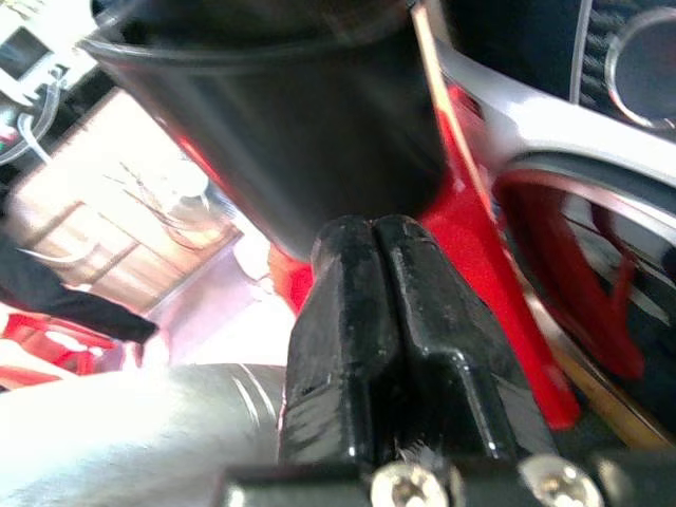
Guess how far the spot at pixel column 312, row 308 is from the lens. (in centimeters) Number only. 6.9
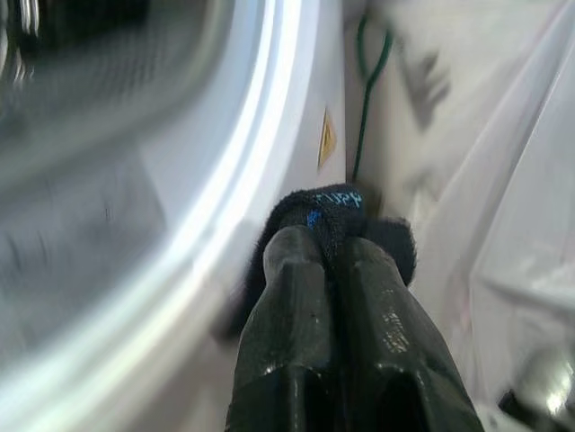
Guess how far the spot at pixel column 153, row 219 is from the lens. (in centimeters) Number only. 17.9
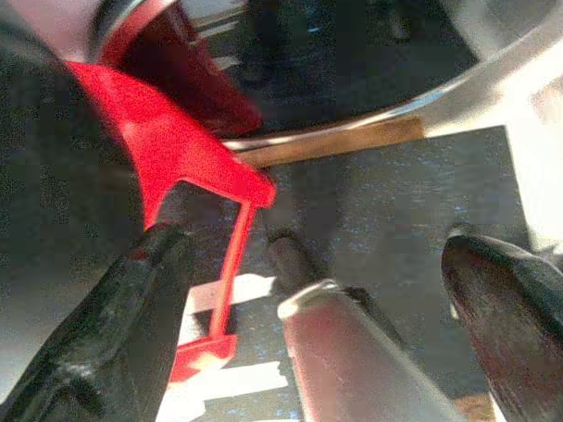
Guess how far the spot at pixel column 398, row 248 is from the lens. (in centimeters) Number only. 69.4
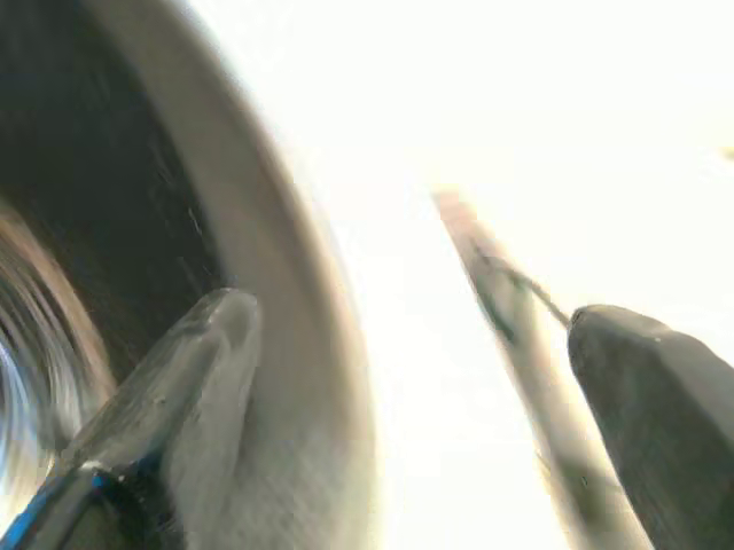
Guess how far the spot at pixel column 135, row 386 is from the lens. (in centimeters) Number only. 6.5
